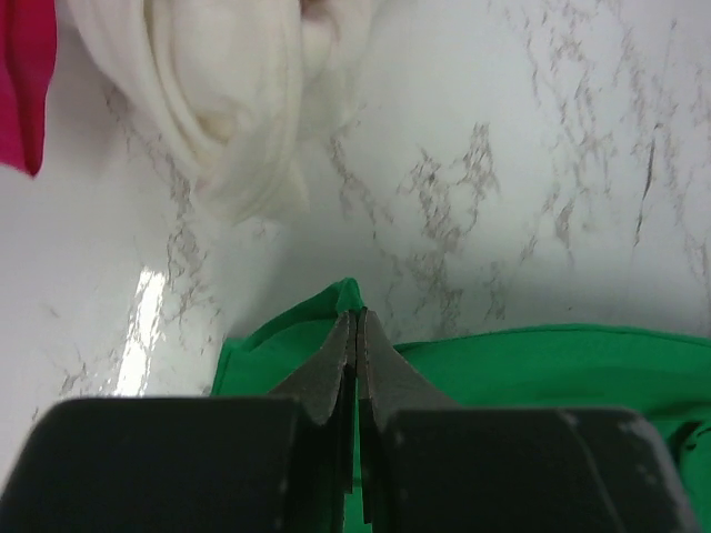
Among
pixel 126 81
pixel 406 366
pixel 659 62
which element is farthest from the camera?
pixel 659 62

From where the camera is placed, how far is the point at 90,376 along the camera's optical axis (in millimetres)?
234

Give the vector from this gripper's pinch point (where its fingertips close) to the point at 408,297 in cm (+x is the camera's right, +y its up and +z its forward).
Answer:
(3.2, 0.0, 13.7)

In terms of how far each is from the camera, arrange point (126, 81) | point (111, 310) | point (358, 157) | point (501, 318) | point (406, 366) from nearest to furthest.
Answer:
point (406, 366) < point (126, 81) < point (111, 310) < point (358, 157) < point (501, 318)

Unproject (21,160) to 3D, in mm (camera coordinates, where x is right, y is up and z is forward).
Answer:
(-129, 41, 164)

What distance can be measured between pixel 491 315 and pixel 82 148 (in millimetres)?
270

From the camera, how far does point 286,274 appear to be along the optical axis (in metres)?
0.263

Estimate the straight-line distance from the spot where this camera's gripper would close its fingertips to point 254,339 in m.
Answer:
0.121

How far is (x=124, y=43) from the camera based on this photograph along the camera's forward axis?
126mm

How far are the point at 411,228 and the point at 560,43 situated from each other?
0.180 meters

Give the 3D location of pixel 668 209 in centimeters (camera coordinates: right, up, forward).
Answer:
(24.9, 4.8, 34.9)

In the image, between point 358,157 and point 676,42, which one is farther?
point 676,42

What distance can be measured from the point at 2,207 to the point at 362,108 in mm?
204

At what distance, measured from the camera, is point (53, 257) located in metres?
0.227

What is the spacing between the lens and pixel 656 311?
349mm

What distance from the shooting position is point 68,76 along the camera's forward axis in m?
0.226

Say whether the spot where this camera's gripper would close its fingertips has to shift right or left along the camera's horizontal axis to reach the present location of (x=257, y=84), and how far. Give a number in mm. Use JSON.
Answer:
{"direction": "left", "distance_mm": 30}

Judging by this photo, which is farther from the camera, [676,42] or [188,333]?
[676,42]

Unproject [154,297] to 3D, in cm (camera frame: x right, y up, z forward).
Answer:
(-11.6, -1.6, 24.2)

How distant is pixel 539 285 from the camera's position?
31.5 centimetres

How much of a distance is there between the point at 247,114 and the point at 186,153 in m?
0.029

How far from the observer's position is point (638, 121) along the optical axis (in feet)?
1.107

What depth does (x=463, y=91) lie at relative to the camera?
293 mm

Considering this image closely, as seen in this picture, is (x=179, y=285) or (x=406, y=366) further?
(x=179, y=285)

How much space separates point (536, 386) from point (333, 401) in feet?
0.793

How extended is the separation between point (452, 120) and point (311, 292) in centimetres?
14.8

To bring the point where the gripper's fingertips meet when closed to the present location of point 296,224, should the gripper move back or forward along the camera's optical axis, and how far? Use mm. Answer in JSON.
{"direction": "forward", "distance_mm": 114}
